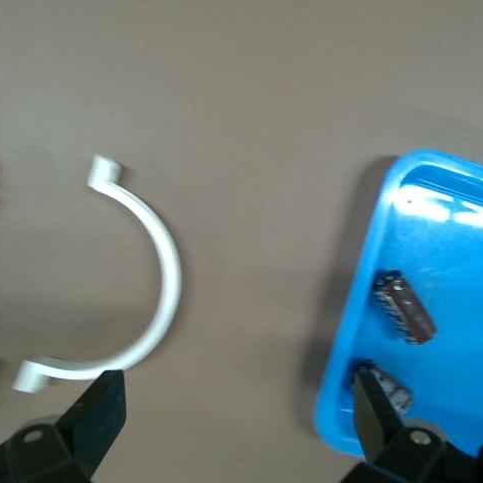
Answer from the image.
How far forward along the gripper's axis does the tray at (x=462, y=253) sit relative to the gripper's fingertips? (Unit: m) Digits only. 0.194
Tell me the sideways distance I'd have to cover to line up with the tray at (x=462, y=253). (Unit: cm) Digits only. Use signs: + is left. -19.1
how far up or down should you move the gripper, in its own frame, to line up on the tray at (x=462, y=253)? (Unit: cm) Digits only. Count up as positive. 3.9
